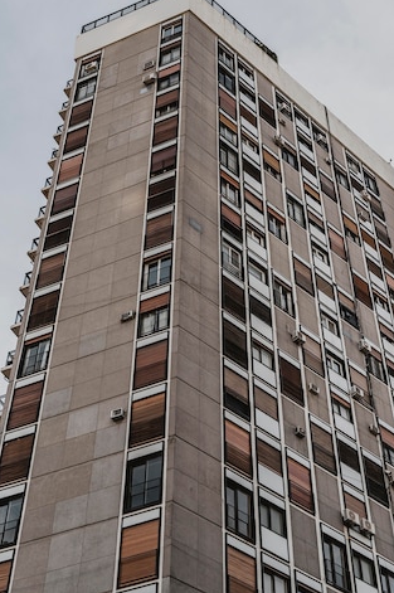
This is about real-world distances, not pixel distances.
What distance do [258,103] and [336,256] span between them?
32.9ft

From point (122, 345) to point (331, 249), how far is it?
18.9 meters

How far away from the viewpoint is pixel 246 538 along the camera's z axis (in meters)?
34.6

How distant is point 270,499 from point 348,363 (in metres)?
12.9

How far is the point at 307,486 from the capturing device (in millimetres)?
39436

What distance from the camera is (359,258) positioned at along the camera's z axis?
56.8 metres

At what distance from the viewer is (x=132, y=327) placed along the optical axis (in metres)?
39.2

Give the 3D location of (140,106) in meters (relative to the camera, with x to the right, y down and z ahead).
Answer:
(-2.85, -9.56, 51.10)

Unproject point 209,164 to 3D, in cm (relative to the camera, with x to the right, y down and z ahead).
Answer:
(59, -625, 4797)

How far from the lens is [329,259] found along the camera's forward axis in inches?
2095

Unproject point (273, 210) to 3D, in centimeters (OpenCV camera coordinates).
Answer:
(386, -431, 5101)

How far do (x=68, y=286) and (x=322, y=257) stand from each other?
15.4 m

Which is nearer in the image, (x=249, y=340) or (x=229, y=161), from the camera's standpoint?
(x=249, y=340)

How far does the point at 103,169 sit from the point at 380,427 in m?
17.8

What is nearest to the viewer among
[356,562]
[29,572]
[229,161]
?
[29,572]

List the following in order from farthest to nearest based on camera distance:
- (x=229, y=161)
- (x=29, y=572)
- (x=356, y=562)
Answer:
(x=229, y=161), (x=356, y=562), (x=29, y=572)

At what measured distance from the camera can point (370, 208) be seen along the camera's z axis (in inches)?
2456

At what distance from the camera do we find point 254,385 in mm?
40281

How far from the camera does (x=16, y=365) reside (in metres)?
41.6

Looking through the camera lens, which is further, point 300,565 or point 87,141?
point 87,141

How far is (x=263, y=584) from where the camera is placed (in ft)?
112

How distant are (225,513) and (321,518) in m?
6.05

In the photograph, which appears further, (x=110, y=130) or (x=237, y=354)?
(x=110, y=130)
